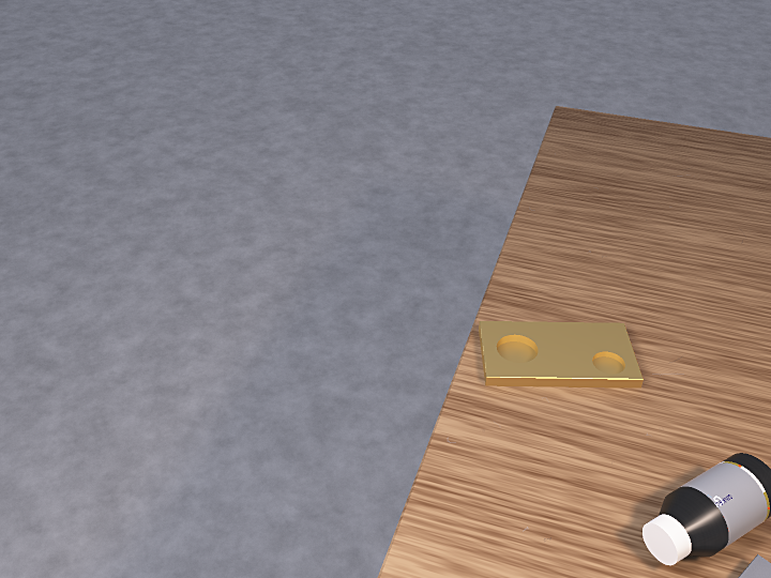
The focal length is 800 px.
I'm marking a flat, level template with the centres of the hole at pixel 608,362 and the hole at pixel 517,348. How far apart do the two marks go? Around 8 cm
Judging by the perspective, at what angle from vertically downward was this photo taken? Around 51 deg
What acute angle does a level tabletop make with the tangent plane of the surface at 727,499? Around 18 deg
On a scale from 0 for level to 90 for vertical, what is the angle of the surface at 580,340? Around 0 deg
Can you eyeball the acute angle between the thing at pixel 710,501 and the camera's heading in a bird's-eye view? Around 58 deg
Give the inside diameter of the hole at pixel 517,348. Around 4 cm
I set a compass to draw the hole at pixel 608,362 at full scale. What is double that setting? Around 3 cm
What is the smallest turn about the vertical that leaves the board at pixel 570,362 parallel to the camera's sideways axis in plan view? Around 1 deg
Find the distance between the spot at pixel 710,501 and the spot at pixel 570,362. Around 18 cm
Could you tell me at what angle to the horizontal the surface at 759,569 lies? Around 0 deg
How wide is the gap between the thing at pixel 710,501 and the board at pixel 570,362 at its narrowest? Around 10 cm
